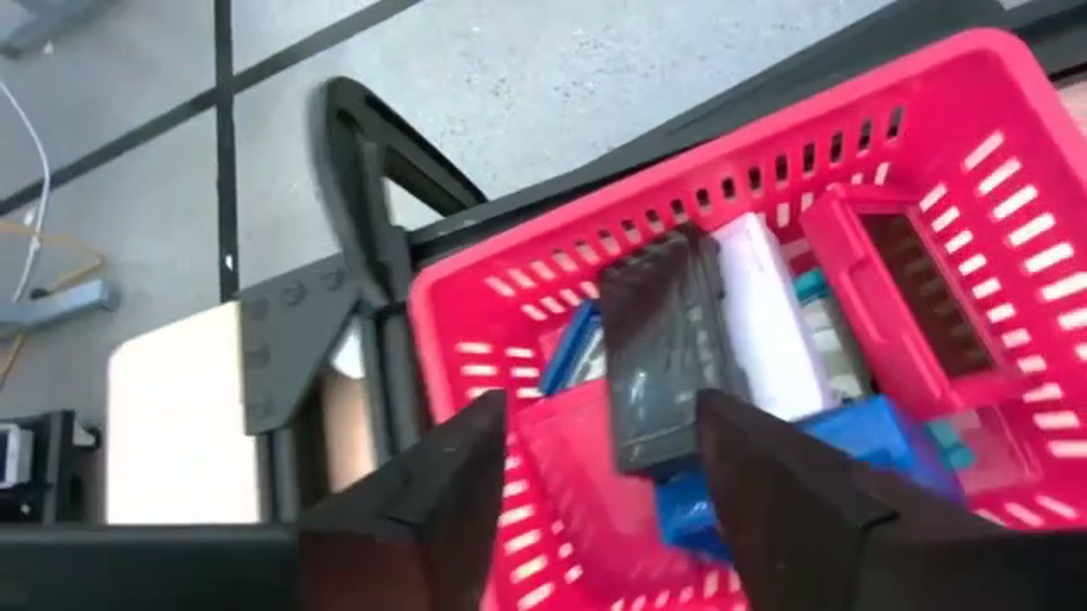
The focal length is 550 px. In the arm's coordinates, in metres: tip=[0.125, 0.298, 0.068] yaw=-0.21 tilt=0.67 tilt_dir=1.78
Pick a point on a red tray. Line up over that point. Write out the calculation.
Red tray: pixel (680, 170)
Going straight down, the gripper lands at: (622, 416)
Gap right in the image ≈ 0.019 m
Gap up in the image ≈ 0.056 m
Image right, in the arm's axes = (cos(yaw), sin(yaw)) = (cos(-0.21), sin(-0.21)) = (0.978, -0.208)
Image up, in the arm's axes = (-sin(yaw), cos(yaw)) = (0.208, 0.978)
Move = gap right × image right + gap up × image up = 0.019 × (0.978, -0.208) + 0.056 × (0.208, 0.978) = (0.030, 0.051) m
New position = tip + move = (0.125, 0.298) + (0.030, 0.051) = (0.155, 0.349) m
Length of the move = √(0.030² + 0.051²) = 0.059 m
Lined up before moving (within 0.02 m)? 0.059 ≥ 0.02, so no
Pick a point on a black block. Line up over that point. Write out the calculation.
Black block: pixel (666, 347)
Going straight down, the gripper lands at: (622, 416)
Gap right in the image ≈ 0.012 m
Gap up in the image ≈ 0.017 m
Image right, in the arm's axes = (cos(yaw), sin(yaw)) = (cos(-0.21), sin(-0.21)) = (0.978, -0.208)
Image up, in the arm's axes = (-sin(yaw), cos(yaw)) = (0.208, 0.978)
Move = gap right × image right + gap up × image up = 0.012 × (0.978, -0.208) + 0.017 × (0.208, 0.978) = (0.015, 0.014) m
New position = tip + move = (0.125, 0.298) + (0.015, 0.014) = (0.140, 0.312) m
Length of the move = √(0.015² + 0.014²) = 0.021 m
Lined up before moving (within 0.02 m)? 0.021 ≥ 0.02, so no
